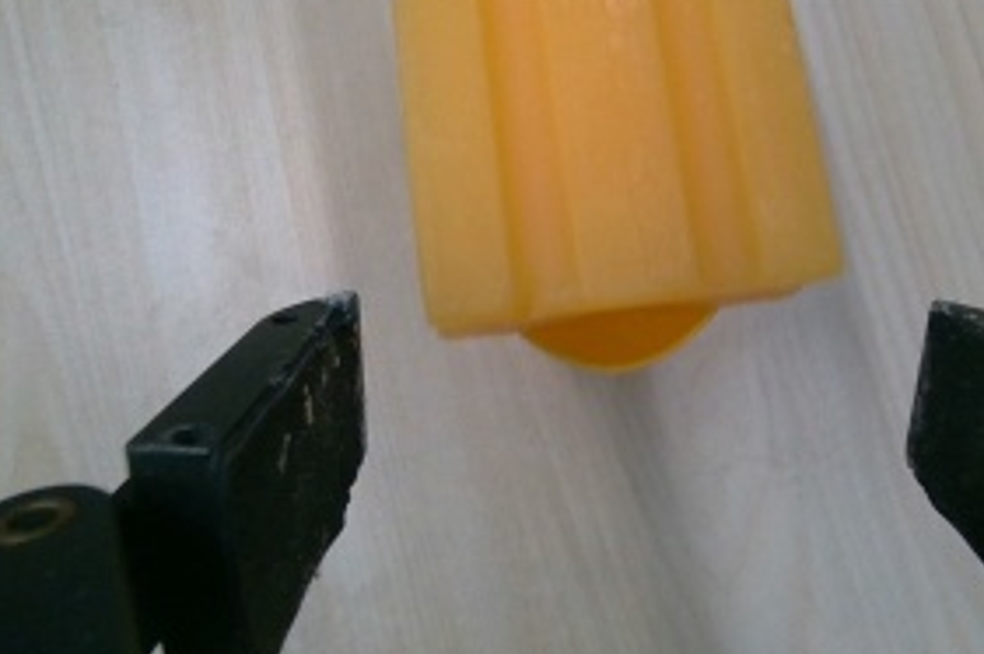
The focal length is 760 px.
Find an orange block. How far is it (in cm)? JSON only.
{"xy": [611, 89], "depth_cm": 13.2}
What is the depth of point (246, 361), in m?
0.079
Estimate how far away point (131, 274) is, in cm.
20.8
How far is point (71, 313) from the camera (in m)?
0.205
